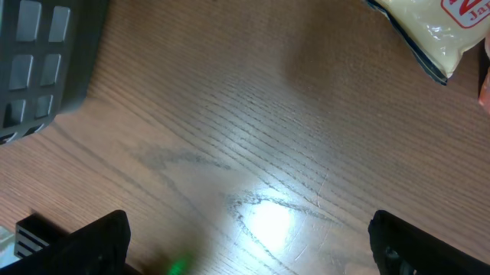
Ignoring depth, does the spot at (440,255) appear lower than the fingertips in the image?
Yes.

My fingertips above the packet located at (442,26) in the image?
No.

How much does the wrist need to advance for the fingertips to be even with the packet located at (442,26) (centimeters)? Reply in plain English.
The axial distance from the jaws to the packet located at (442,26) is 7.4 cm.

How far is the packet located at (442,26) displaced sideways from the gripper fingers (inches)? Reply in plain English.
For the fingers to line up with the packet located at (442,26), the hand should shift 4.1 in right.

